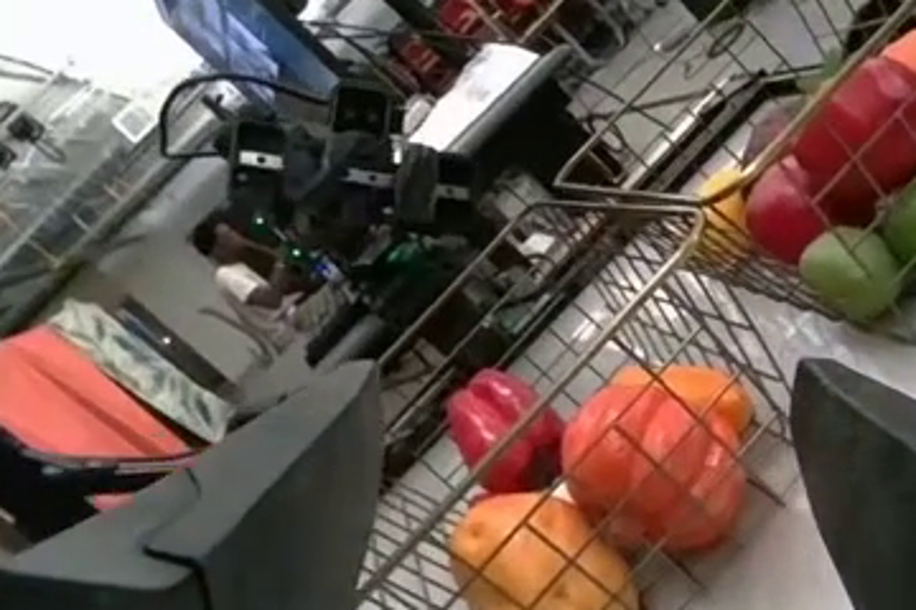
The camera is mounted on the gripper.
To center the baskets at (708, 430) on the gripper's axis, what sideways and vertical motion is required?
right by 0.077 m and down by 0.141 m

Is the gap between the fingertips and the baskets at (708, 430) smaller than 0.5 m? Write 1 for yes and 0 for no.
1

